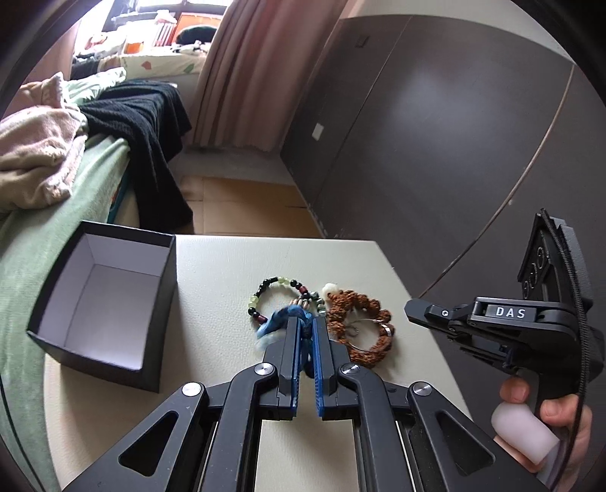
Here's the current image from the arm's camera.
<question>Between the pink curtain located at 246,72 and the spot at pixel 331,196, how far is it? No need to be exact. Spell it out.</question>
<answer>nine hundred thirty-four millimetres</answer>
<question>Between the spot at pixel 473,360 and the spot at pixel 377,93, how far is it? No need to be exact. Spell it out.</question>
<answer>one thousand twenty-three millimetres</answer>
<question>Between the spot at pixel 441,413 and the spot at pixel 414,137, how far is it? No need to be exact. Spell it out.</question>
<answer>eight hundred sixteen millimetres</answer>
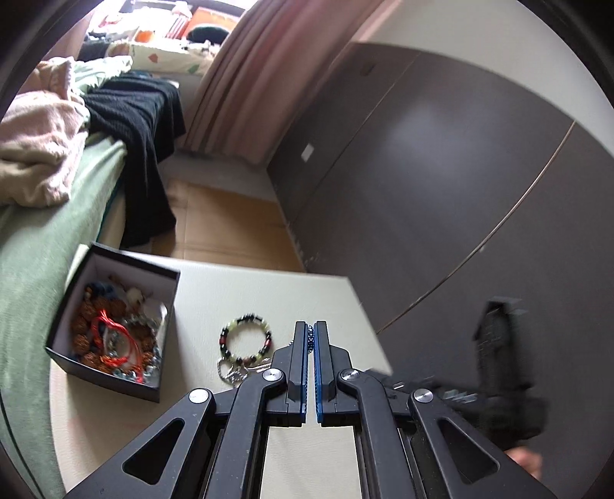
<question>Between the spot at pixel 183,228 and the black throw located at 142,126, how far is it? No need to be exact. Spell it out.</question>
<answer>five hundred seventeen millimetres</answer>
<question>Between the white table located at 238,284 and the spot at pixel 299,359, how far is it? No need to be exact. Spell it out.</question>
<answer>two hundred twenty-eight millimetres</answer>
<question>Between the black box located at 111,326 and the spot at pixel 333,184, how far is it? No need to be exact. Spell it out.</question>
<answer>one thousand twenty-two millimetres</answer>
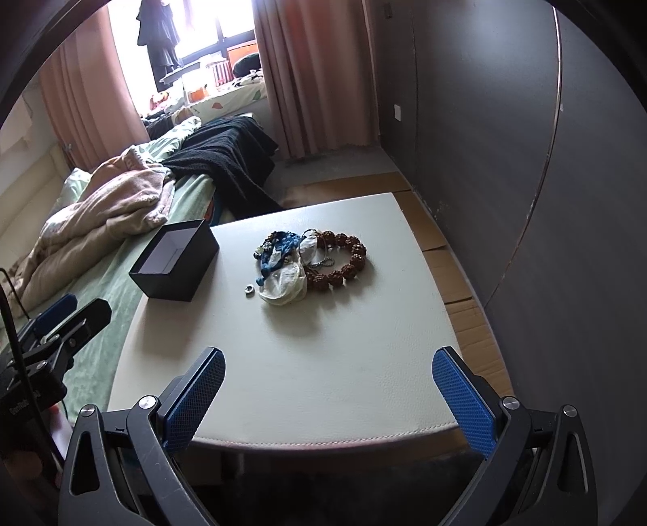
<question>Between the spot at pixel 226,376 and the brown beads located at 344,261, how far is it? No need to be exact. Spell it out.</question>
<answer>one hundred ninety-seven millimetres</answer>
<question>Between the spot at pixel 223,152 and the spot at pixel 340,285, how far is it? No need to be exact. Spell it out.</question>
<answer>seven hundred ninety-seven millimetres</answer>
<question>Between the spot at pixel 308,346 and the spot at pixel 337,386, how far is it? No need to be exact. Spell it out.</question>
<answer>fifty-four millimetres</answer>
